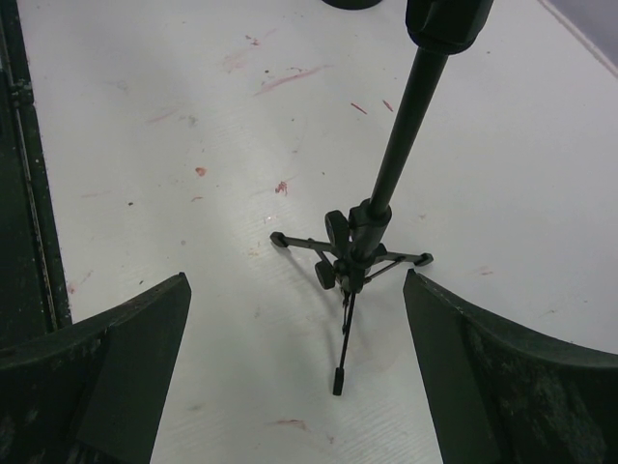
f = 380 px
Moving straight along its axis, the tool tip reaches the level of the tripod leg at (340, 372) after 4 cm.
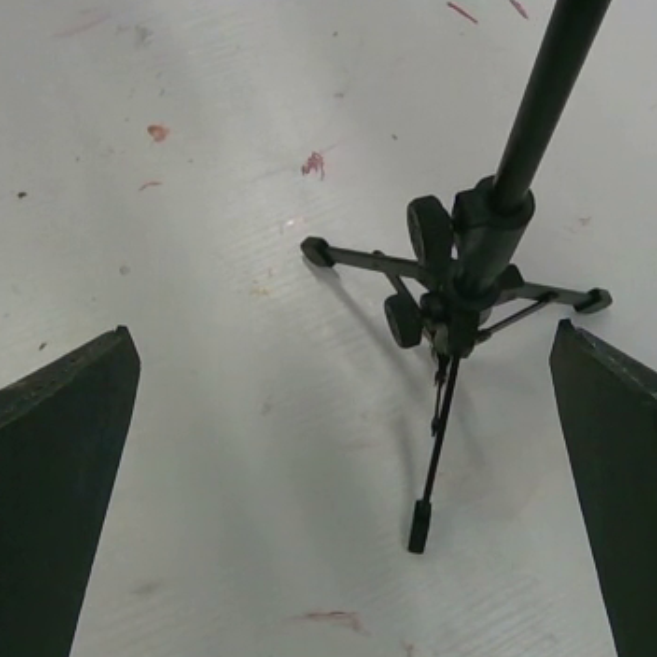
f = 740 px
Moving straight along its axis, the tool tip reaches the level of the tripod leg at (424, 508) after 4 cm.
